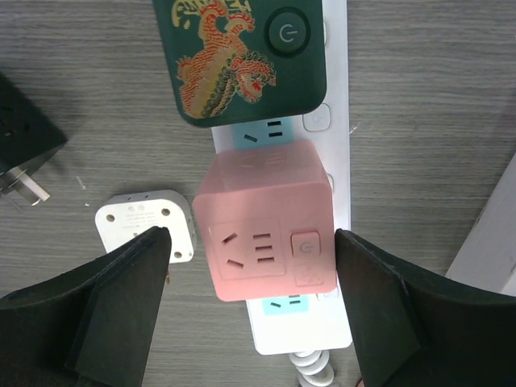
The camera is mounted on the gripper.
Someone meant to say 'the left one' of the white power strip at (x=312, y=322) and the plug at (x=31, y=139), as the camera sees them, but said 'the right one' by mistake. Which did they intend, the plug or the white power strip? the plug
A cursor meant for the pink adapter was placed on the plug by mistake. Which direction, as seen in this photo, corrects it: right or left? right
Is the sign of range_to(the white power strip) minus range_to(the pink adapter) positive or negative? positive
